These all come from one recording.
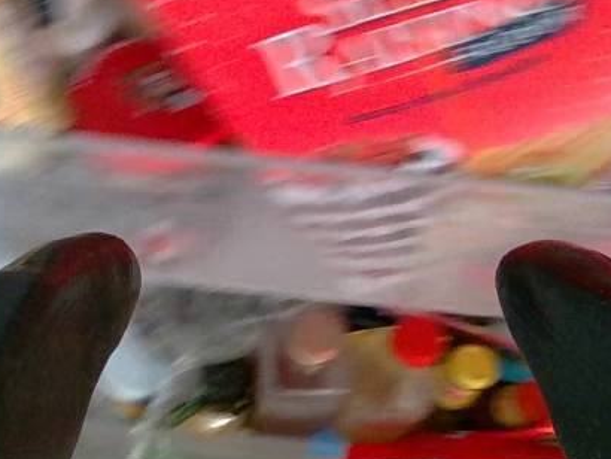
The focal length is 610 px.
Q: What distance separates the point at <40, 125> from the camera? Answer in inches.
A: 7.7 inches.
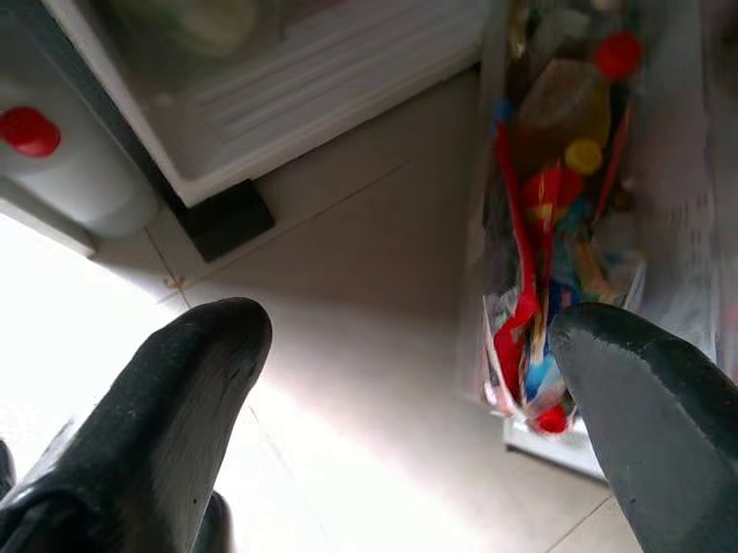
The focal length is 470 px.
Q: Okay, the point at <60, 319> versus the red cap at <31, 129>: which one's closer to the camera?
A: The red cap at <31, 129>.
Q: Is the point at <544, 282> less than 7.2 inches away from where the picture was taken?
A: Nope.
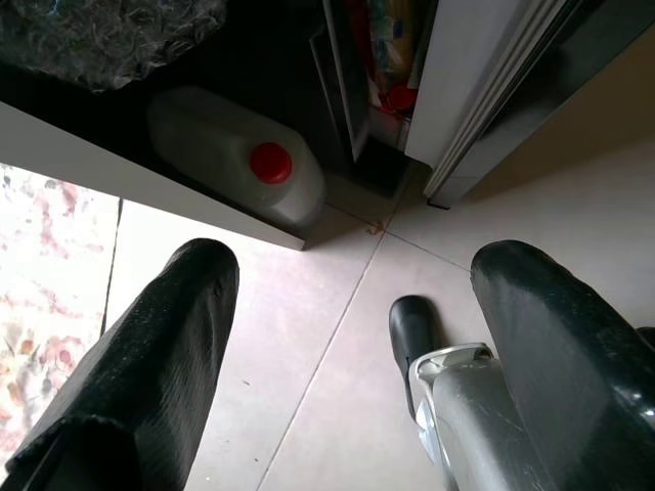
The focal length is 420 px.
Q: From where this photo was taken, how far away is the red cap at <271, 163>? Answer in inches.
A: 17.2 inches.
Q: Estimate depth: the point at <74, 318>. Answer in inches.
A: 28.5 inches.
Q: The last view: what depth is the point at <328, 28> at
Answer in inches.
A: 9.7 inches.
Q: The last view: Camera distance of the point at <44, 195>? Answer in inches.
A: 29.0 inches.
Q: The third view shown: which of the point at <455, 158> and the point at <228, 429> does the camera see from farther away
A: The point at <228, 429>.
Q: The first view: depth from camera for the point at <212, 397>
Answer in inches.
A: 19.5 inches.
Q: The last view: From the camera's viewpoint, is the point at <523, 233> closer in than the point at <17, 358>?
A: Yep.
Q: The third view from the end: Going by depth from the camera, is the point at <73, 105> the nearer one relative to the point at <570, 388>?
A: Nope.
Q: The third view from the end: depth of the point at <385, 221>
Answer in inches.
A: 8.1 inches.
